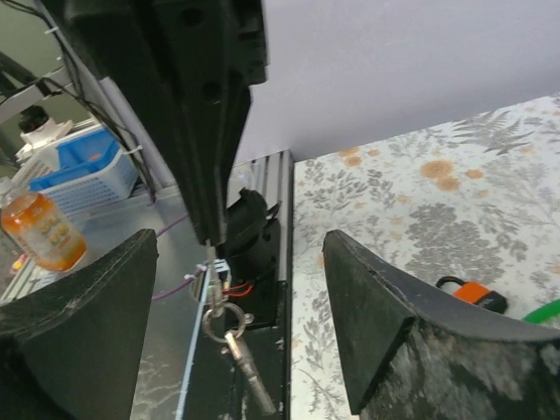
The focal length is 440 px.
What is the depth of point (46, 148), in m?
1.15
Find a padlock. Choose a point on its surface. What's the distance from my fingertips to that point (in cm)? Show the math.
Where the fingertips would meet: pixel (240, 237), depth ≈ 14.9 cm
Padlock: pixel (471, 289), depth ≈ 46.2 cm
Forward = object depth - fingertip depth = 46.2 - 14.9 = 31.3 cm
Right of the fingertips ≈ 24.5 cm
Down from the fingertips ≈ 9.5 cm
Distance = √(forward² + right² + down²) = √(31.3² + 24.5² + 9.5²) = 40.9 cm
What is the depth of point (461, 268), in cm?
51.0
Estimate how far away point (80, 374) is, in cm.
7.9
